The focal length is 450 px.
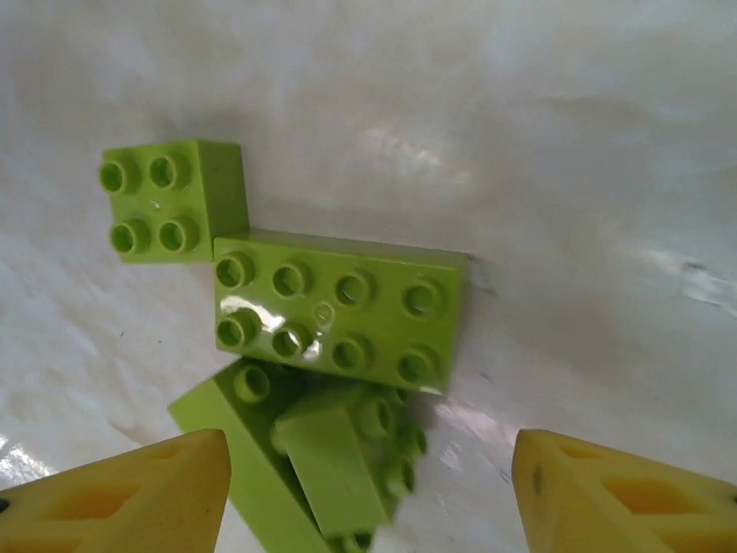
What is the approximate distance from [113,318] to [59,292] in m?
0.026

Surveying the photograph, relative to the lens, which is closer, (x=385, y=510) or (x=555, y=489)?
(x=555, y=489)

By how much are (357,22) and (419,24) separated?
0.016 meters

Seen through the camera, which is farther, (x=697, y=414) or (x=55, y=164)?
(x=55, y=164)

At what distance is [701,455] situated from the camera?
11.0 centimetres

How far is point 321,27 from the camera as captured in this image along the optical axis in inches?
4.55

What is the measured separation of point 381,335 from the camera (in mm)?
107

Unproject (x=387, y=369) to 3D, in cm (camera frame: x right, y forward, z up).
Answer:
(0.4, 10.7, -2.1)

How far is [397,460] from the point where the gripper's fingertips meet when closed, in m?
0.018

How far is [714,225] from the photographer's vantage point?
9.9cm

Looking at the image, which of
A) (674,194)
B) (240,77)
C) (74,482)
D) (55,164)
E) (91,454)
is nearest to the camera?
(74,482)

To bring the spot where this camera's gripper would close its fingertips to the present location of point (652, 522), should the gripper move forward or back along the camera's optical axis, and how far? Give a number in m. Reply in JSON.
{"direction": "back", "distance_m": 0.035}

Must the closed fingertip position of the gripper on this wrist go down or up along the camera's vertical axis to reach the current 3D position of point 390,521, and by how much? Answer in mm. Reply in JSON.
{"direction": "down", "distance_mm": 21}

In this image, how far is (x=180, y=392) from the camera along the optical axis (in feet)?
0.515

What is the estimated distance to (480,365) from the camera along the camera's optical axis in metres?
0.122

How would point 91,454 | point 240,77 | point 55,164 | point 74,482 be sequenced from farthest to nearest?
1. point 91,454
2. point 55,164
3. point 240,77
4. point 74,482

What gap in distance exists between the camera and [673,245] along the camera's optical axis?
0.102 metres

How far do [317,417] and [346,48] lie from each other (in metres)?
0.092

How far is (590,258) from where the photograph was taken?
10.8cm

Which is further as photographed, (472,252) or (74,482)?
(472,252)

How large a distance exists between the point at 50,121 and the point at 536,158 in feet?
0.504

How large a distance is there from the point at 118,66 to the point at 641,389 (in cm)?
17.3

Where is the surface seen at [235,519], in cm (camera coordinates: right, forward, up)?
(-4.8, 16.2, -8.5)

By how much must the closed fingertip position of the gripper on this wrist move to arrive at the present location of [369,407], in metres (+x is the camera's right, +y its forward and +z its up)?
(-0.001, 0.011, 0.006)

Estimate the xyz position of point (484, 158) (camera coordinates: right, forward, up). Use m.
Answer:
(0.028, 0.111, 0.030)

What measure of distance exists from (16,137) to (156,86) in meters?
0.062

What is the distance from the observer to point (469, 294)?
119 mm
